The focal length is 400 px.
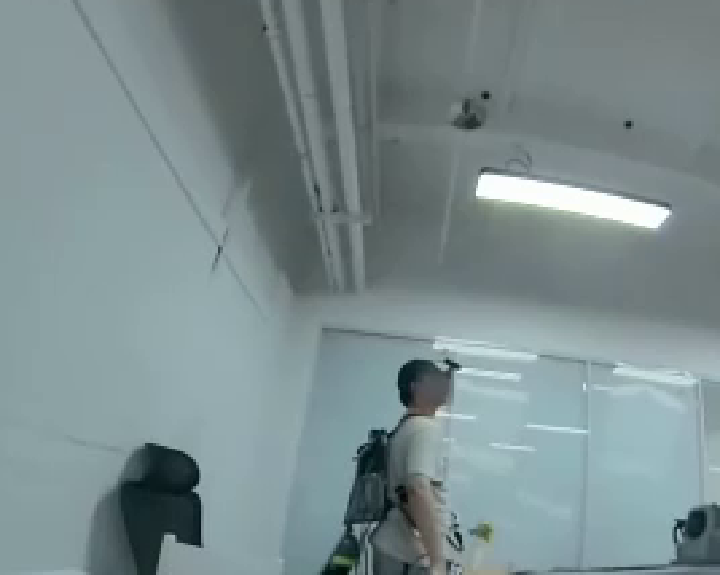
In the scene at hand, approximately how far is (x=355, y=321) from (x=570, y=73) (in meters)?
2.312

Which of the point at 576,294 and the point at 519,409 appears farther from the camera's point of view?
the point at 576,294

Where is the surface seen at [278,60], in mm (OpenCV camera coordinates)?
(-344, -992, 1706)

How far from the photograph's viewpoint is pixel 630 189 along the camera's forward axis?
280.5 centimetres

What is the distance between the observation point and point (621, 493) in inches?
93.36

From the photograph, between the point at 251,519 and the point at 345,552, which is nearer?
the point at 345,552

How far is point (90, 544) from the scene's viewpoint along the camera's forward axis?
1.021 metres

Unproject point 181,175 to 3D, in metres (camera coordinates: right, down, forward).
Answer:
(-0.726, -0.481, 1.627)

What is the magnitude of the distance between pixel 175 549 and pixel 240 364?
4.808 feet

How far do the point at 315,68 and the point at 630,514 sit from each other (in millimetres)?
3385

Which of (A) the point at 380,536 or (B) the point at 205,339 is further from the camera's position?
(B) the point at 205,339

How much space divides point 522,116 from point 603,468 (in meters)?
2.591

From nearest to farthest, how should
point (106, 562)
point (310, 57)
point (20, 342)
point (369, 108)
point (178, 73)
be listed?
point (20, 342) < point (106, 562) < point (178, 73) < point (310, 57) < point (369, 108)

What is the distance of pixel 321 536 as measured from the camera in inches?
93.57

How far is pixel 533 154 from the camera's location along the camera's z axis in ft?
9.118

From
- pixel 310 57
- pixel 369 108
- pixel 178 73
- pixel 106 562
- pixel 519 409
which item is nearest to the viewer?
pixel 106 562

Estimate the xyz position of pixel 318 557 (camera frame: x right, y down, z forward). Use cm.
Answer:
(-29.0, 179.7, 230.1)

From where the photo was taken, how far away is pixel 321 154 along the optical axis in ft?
7.039

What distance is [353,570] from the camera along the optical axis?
120.5 centimetres

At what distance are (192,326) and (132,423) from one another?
54.8 centimetres

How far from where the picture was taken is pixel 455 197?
333.9 centimetres

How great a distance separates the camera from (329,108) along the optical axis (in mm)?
1993

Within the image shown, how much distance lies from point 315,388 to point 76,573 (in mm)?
2308
